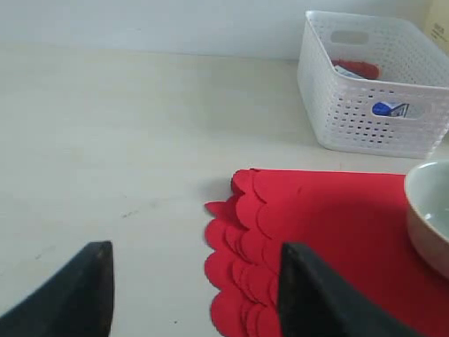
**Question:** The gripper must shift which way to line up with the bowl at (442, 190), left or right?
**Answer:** right

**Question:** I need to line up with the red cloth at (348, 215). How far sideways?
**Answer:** 134 mm to the right

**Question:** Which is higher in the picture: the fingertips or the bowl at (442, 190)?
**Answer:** the bowl at (442, 190)

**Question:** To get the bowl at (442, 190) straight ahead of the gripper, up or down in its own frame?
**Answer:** down

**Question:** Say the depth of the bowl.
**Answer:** ~382 mm

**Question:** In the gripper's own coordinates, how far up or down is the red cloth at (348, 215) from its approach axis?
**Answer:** 113 mm down

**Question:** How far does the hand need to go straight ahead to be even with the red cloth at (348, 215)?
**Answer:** ~245 mm

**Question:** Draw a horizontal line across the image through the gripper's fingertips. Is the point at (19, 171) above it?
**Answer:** yes

